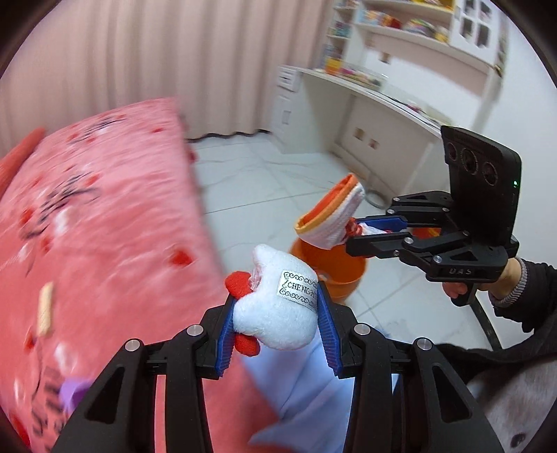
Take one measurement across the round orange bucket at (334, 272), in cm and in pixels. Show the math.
Real span ~ 20.7 cm
Edge pixels: (292, 245), (358, 285)
Apparent span = sqrt((358 - 292)**2 + (285 - 245)**2) = 77 px
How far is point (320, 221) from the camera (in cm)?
12.8
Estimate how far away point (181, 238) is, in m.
0.345
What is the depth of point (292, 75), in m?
1.199
